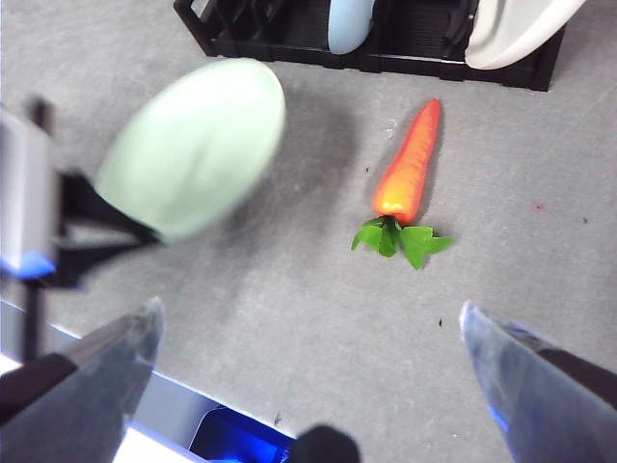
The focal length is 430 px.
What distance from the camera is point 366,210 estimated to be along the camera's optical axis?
423 mm

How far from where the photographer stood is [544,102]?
1.357 feet

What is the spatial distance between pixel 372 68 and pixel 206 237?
0.255 metres

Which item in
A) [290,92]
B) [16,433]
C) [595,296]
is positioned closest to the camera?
[16,433]

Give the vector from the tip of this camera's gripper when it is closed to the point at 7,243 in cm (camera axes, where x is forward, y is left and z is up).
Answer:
(9.9, 16.5, 1.9)

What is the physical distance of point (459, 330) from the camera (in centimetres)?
36.3

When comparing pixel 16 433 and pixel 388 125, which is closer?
pixel 16 433

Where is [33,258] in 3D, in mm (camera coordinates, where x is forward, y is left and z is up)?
(243, 157, -16)

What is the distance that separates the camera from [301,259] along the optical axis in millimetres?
423

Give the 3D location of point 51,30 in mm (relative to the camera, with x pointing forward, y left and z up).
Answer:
(667, 406, 307)

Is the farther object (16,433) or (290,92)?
(290,92)

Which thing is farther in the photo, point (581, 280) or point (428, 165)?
point (428, 165)

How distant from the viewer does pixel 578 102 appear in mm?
404

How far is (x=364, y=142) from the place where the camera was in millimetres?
451

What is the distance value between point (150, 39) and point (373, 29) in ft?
1.072

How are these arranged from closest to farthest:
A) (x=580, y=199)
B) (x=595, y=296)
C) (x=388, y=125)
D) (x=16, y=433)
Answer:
(x=16, y=433) → (x=595, y=296) → (x=580, y=199) → (x=388, y=125)

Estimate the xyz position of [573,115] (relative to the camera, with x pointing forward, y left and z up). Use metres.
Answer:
(0.402, -0.236, 0.106)

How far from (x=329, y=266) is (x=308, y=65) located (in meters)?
0.247

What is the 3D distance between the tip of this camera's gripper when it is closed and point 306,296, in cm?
27.7

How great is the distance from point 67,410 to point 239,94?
0.383 metres

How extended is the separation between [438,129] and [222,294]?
0.887 ft

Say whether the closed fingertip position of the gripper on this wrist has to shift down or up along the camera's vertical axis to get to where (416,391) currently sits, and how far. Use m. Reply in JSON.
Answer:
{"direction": "down", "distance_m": 0.105}

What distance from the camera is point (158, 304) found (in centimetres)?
44.6

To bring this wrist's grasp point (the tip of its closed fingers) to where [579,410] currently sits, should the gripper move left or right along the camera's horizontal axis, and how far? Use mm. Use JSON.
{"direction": "right", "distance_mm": 51}

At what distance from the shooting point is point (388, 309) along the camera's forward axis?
38.4 cm

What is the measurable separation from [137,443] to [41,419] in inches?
15.28

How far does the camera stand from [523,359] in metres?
0.101
